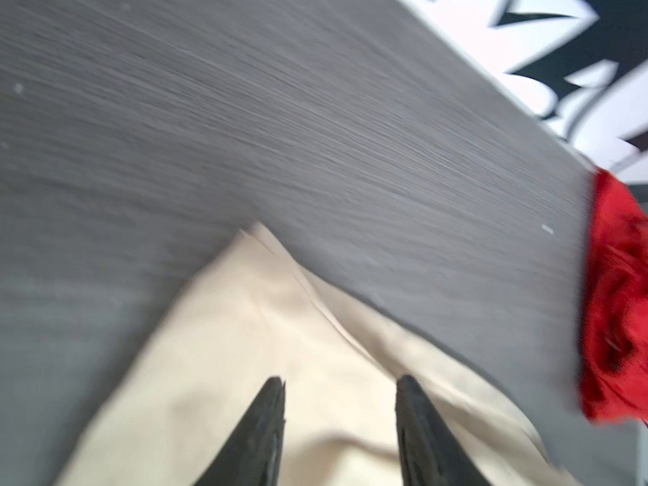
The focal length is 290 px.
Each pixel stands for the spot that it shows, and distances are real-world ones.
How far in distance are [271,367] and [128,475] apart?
0.07 metres

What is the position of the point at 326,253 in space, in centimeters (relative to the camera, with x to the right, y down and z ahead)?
(0.2, 0.6, 18.4)

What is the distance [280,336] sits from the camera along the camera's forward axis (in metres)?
0.17

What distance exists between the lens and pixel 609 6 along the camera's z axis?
22.7cm

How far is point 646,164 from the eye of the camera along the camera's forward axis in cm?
42.2

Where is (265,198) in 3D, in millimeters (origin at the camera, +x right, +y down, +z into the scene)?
(-33, -24, 165)

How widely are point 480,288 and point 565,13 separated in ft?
0.80

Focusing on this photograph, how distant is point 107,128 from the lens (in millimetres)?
130

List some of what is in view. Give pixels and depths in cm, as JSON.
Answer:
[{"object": "beige shorts", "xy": [228, 340], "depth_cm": 15.5}]

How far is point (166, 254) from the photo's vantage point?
14.1 centimetres

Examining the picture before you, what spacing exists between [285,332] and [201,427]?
0.06 metres

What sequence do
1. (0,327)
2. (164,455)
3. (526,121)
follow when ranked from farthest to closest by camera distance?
(526,121), (164,455), (0,327)

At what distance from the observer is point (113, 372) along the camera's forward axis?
0.433 feet

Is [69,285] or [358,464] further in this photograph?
[358,464]

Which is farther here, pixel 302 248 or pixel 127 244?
pixel 302 248

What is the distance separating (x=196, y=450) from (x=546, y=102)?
1.547 ft

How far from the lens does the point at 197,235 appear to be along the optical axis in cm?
14.8

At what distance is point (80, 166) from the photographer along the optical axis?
0.412ft
